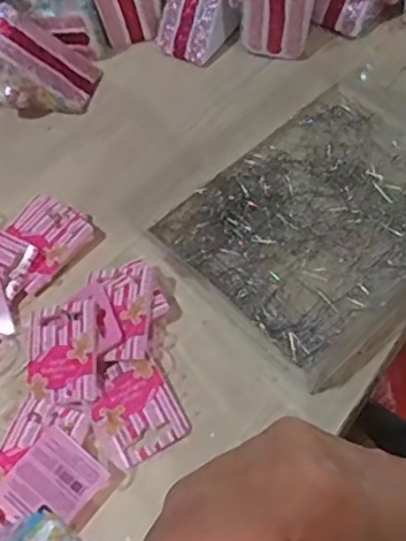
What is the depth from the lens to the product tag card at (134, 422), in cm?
37.9
